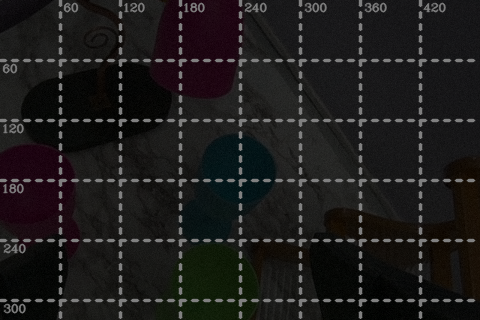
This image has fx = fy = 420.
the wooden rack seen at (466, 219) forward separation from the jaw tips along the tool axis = 9.6 centimeters.
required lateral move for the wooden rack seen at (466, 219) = Right.
